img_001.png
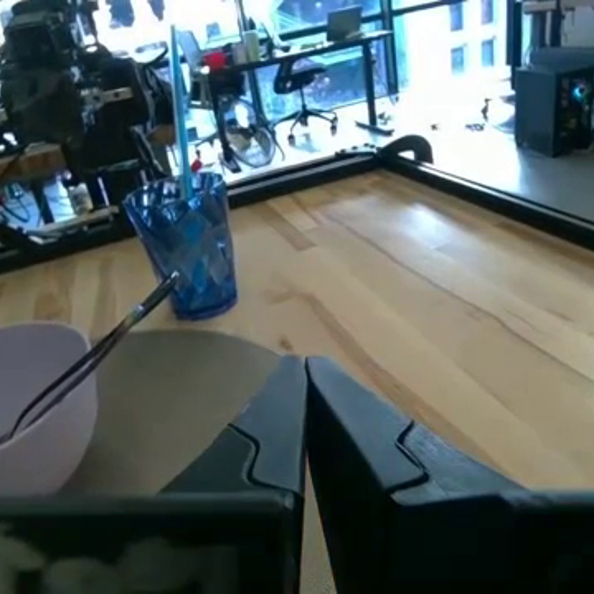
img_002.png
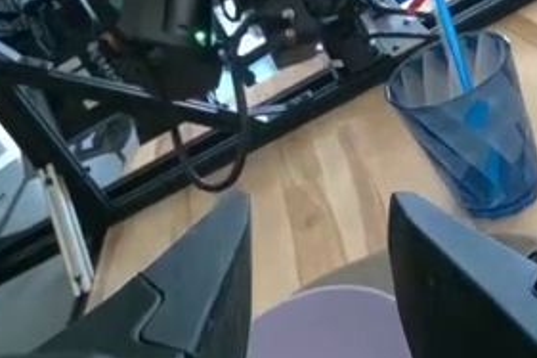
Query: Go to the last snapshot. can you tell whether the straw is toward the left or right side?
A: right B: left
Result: A
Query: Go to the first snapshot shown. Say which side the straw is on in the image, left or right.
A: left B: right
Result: A
